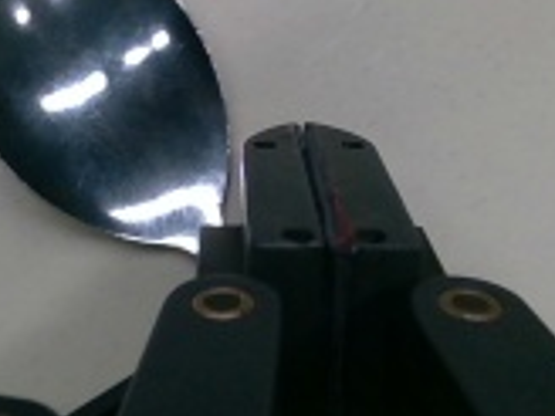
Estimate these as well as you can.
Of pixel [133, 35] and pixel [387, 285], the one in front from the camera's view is pixel [387, 285].
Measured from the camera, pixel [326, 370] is 0.083 m away.
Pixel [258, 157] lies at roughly 0.095 m from the camera.
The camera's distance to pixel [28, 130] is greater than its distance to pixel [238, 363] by 0.043 m.
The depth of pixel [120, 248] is 0.116 m.
